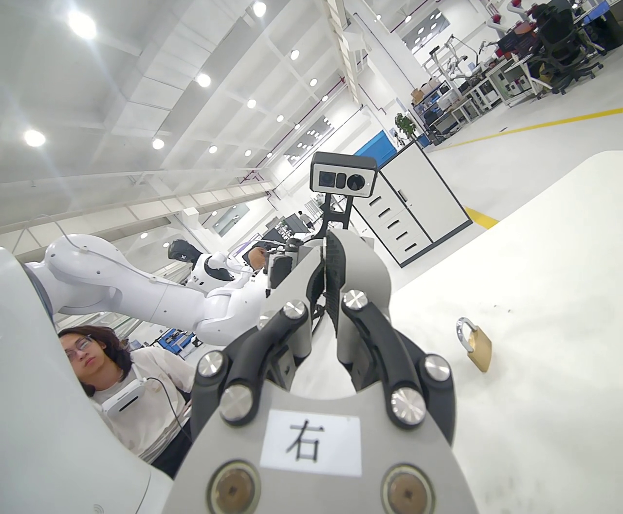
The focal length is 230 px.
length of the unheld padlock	2.6 inches
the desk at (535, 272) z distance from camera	12.6 inches
